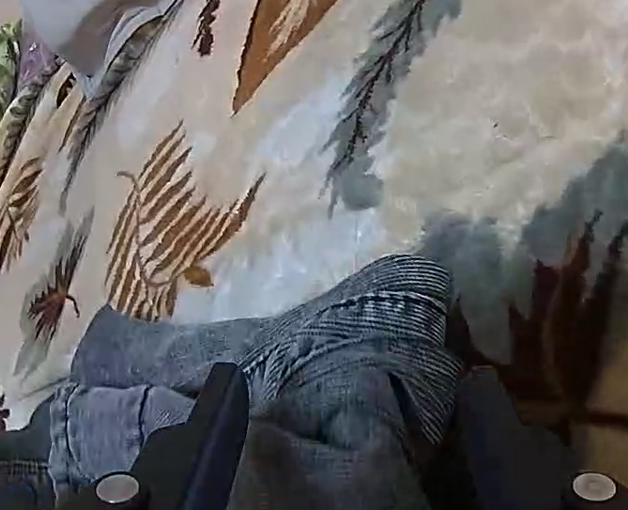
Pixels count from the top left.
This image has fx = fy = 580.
depth of the point at (552, 400)
0.128 meters
Which one is deeper in the image, the point at (359, 236) or the point at (537, 228)?
the point at (359, 236)
Tell me if the point at (134, 175) is nearer to the camera than 0.8 meters. Answer yes or no.
yes
How far is the point at (611, 52) from me, looking through this camera?
0.142 meters
Estimate the distance from the camera to the point at (171, 434).
0.099 meters
What's the z-distance of the point at (343, 443) from the camera?
0.130 meters
